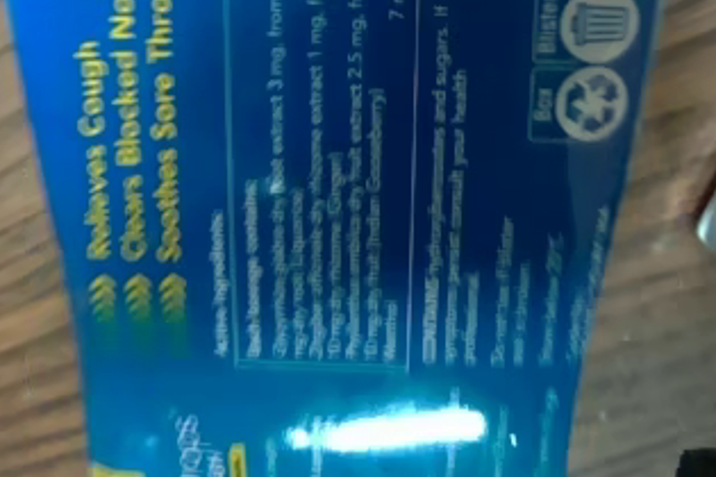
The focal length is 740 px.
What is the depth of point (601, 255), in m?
0.096
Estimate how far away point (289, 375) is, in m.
0.103
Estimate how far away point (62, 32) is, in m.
0.093
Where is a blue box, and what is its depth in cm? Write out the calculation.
Pixel: (330, 107)
Endpoints: (67, 278), (598, 278)
Apparent span = 598 − 67 = 531 px
True span ≈ 7.1 cm
Depth = focal length × true span ÷ apparent span = 740 × 7.1 ÷ 531 = 9.9 cm
